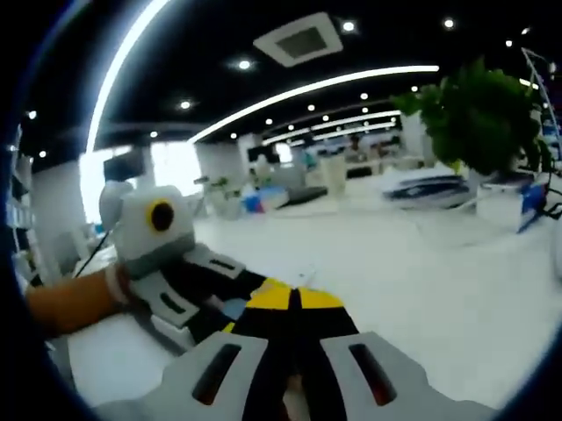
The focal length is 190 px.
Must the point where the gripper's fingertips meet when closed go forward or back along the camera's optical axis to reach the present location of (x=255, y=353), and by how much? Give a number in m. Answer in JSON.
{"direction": "back", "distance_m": 0.081}

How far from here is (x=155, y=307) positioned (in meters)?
0.083

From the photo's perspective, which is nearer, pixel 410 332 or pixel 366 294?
pixel 410 332

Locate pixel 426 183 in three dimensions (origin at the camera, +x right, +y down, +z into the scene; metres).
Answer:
(0.321, -0.048, 0.357)

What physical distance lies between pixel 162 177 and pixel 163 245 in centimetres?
492.0

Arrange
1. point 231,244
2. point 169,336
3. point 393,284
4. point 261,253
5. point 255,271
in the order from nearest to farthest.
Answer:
point 169,336 < point 393,284 < point 255,271 < point 261,253 < point 231,244

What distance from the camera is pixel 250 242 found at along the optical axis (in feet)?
1.129

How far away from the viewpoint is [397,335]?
0.086 m

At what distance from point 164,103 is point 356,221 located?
4079 millimetres

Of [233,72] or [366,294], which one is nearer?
[366,294]

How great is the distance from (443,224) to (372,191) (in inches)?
13.61

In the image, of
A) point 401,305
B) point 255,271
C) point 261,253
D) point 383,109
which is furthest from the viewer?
point 383,109

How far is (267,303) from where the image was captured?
8.3 cm

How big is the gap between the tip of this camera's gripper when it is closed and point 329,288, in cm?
5.1

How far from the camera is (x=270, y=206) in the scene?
0.579 m

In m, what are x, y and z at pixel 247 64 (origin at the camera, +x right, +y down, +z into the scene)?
(-0.657, -2.092, 2.161)

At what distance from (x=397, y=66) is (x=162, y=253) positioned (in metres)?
4.427

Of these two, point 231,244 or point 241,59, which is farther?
point 241,59

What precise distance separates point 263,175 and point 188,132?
4800 mm

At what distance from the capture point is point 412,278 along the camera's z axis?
136 mm

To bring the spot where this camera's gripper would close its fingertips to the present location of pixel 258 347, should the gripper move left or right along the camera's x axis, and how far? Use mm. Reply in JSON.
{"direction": "left", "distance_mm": 23}

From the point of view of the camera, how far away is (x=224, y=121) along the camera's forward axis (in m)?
4.305

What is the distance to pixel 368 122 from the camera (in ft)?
16.189

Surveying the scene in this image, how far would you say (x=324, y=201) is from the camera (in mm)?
568

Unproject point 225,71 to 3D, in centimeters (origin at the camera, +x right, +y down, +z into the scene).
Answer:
(-112.6, -227.2, 245.3)

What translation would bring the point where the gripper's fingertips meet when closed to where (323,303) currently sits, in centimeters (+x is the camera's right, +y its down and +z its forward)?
(0.5, -0.4, -4.3)

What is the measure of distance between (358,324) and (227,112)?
498.9 cm
